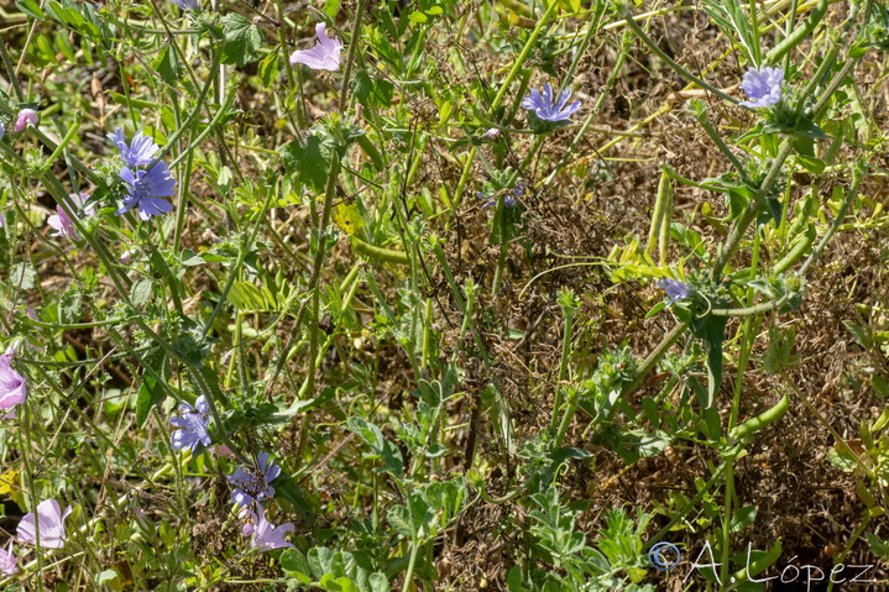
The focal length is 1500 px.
- Would a 0.74 inches slot accommodate the blue chicory flower seen at [148, 190] widthwise? True or false?
= false
- From the camera's point of view, which is nearer: the narrow green pod seen at [660, 216] or the green leaf seen at [714, 351]?
= green leaf
- What length does the narrow green pod seen at [660, 216] have, in inches? No need to be exact.
= 2
